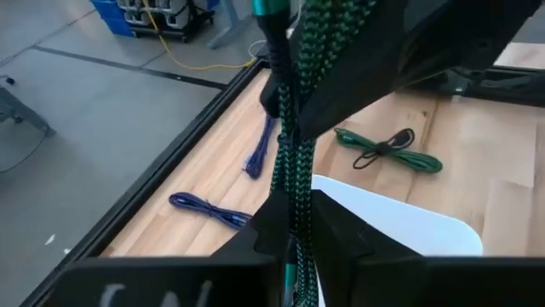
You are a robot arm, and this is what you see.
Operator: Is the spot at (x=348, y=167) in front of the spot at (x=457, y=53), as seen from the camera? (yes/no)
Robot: No.
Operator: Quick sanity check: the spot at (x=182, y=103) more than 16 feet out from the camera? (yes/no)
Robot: No.
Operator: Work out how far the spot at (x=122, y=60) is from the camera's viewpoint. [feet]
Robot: Its depth is about 9.5 feet.
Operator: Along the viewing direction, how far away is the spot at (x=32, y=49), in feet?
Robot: Approximately 11.9 feet.
